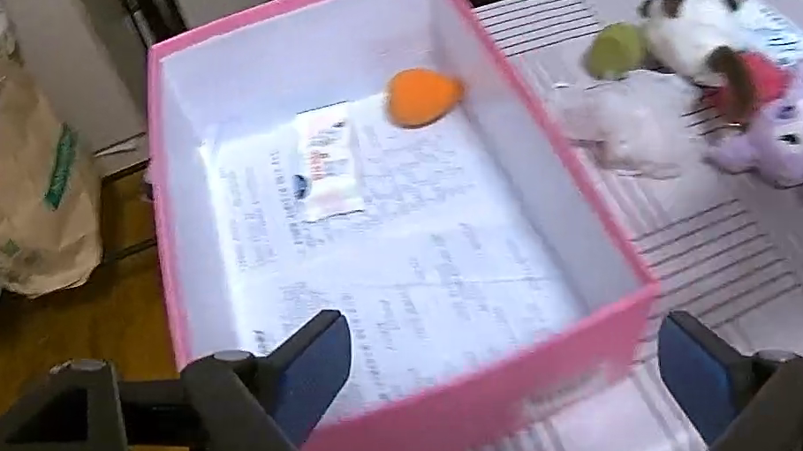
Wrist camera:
Any idea how wide the orange soft toy at pixel (x=420, y=95) is? [millimetres]
About 51 mm.
Of the orange soft toy at pixel (x=420, y=95) and the pink box at pixel (x=488, y=283), which has the smaller depth?
The pink box.
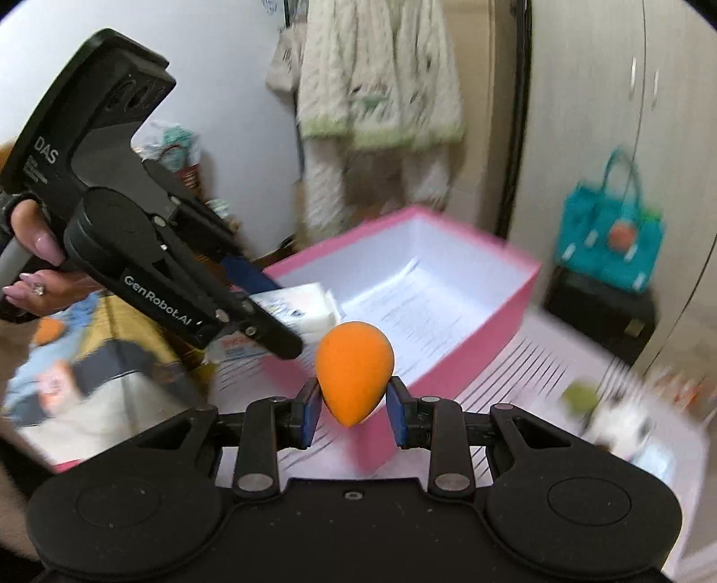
Any idea how wide the orange sponge at pixel (x=354, y=357) is? [millimetres]
About 35 mm.
Of the pink box at pixel (x=444, y=288) and the orange sponge at pixel (x=354, y=357), which has the smaller depth?
The orange sponge.
